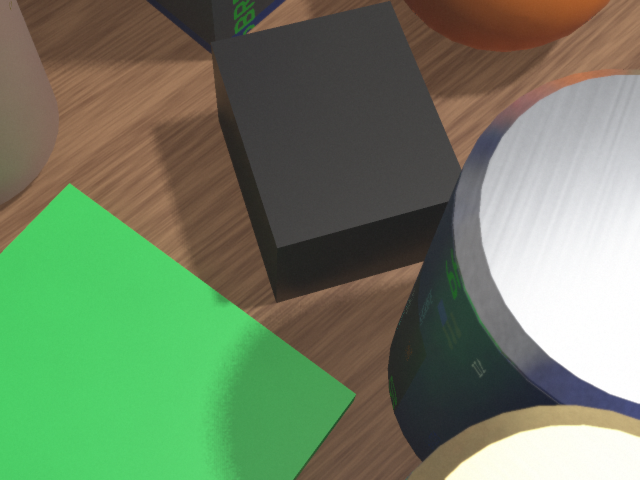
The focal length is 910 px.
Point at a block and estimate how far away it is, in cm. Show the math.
Position in the image: (333, 147)
Opposite edges: (301, 22), (380, 273)
Size in pixels = √((380 − 301)² + (273 − 22)²) = 263 px
Real size ≈ 7.7 cm
Depth = focal length × real size ÷ size in pixels = 910 × 7.7 ÷ 263 = 26.6 cm
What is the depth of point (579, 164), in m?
0.168
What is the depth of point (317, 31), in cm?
25.9
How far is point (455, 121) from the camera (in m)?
0.299
